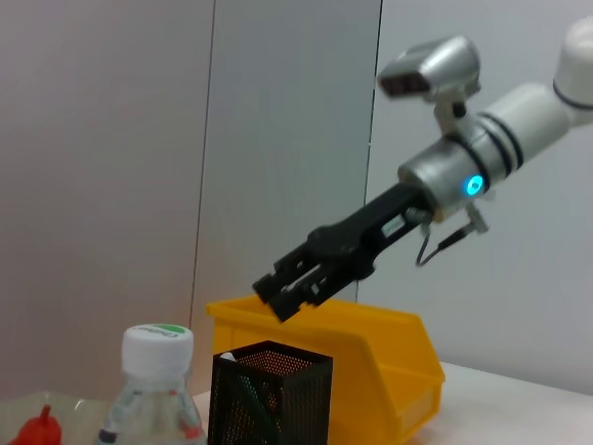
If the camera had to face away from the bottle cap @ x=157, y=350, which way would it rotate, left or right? Right.
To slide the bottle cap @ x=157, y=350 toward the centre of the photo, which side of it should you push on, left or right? Left.
